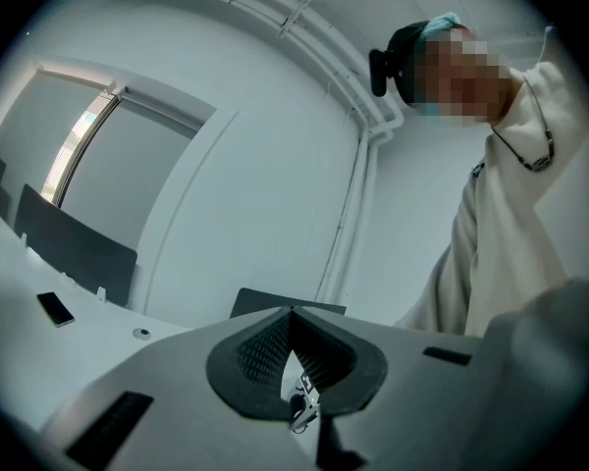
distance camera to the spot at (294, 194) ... 0.919 metres.
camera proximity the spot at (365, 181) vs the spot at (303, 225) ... The spot at (303, 225).
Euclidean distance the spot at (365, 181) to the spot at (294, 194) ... 0.910 metres.
